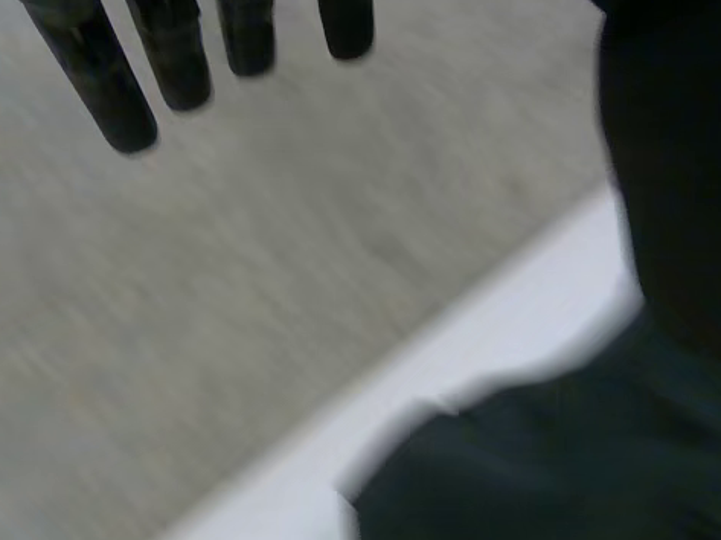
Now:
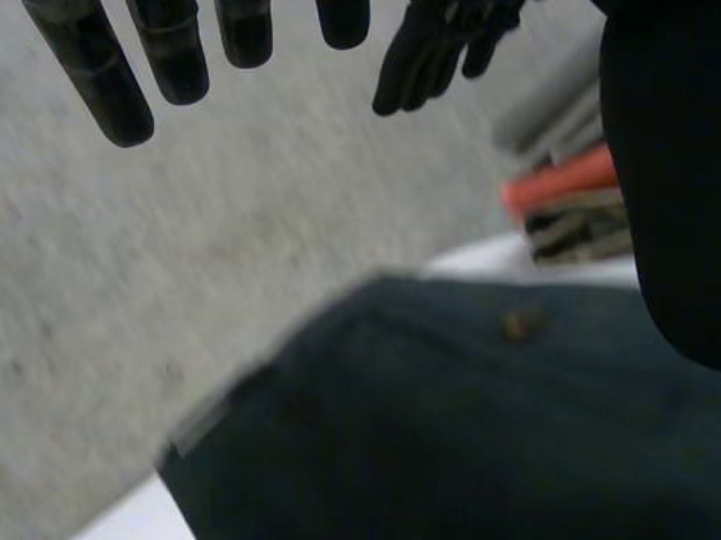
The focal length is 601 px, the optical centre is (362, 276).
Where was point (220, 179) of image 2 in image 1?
[546, 13]
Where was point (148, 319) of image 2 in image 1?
[496, 142]
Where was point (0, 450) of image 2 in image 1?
[407, 240]
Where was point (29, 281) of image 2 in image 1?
[414, 113]
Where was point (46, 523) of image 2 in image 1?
[438, 293]
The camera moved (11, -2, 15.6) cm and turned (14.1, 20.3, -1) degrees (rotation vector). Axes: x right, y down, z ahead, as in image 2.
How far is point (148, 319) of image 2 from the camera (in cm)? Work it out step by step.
Same point in image 1: (496, 142)
Lens distortion: small
Without the rotation = (496, 142) rotated by (-14.1, -20.3, 1) degrees = (280, 295)
Parallax in x = 280 - 148 = 132 px
Pixels from centre = 280 - 362 = -82 px
Depth = (focal length × move right - pixels from centre × move ahead) / parallax = (601 × 11 - (-82) × 15.6) / 132 = (6611 - (-1279.2)) / 132 = 7890.2 / 132 = 59.8 cm
